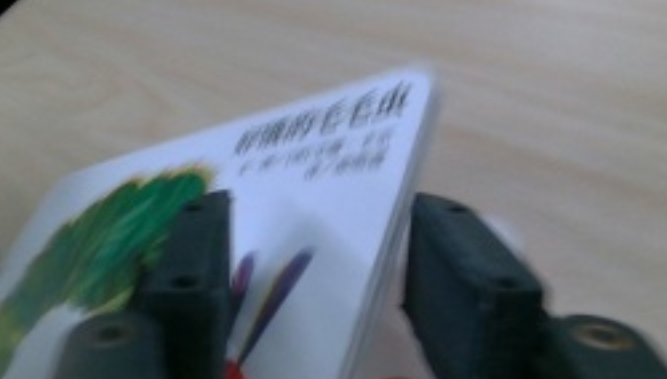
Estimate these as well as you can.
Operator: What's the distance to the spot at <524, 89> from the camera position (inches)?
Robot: 7.4 in
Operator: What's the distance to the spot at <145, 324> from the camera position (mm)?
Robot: 67 mm
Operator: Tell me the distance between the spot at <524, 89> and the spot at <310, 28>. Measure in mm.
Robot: 103 mm
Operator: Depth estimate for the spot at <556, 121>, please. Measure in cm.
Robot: 17.6 cm
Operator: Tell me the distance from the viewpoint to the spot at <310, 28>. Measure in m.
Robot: 0.254 m
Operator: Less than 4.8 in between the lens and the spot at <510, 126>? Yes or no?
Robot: no
